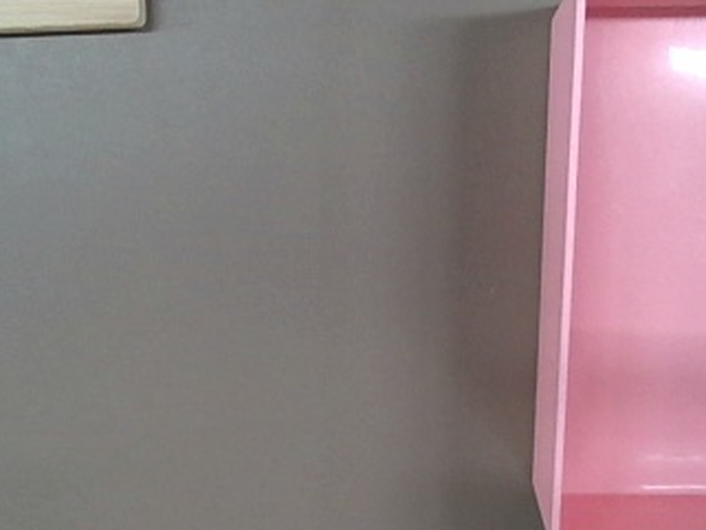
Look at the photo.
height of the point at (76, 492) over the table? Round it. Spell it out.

zero centimetres

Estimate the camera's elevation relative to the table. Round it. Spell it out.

fifty-three centimetres

